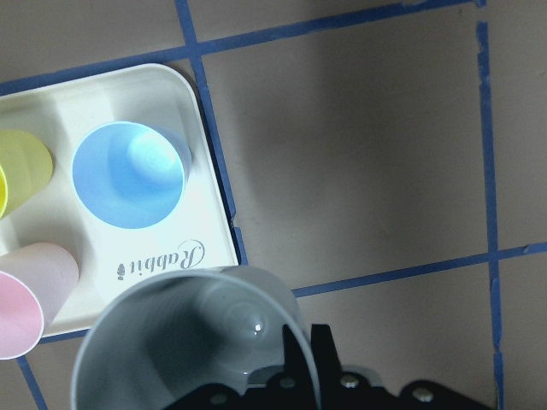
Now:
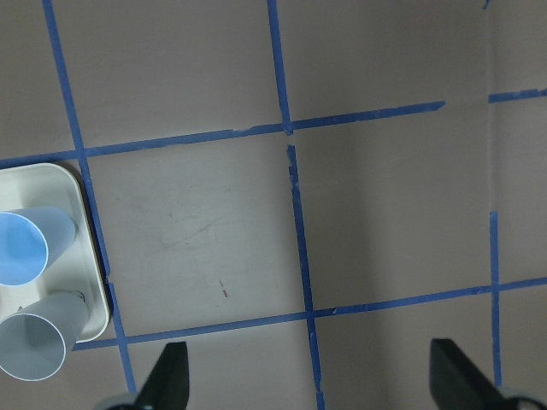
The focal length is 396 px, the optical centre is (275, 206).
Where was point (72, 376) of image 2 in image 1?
hidden
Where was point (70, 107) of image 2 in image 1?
out of view
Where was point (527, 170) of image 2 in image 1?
out of view
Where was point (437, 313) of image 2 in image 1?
out of view
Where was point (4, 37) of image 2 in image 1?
out of view
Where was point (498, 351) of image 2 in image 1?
out of view
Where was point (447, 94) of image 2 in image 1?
out of view
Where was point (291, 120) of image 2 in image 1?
out of view
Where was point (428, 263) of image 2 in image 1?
out of view
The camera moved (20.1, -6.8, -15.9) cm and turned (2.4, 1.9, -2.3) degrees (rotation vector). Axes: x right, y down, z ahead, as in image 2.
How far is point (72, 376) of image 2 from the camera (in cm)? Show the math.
Same point in image 1: hidden, so can't triangulate
Estimated depth ≈ 51.1 cm
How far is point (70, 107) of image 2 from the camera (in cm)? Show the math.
Same point in image 1: out of view, so can't triangulate
Estimated depth ≈ 44.3 cm
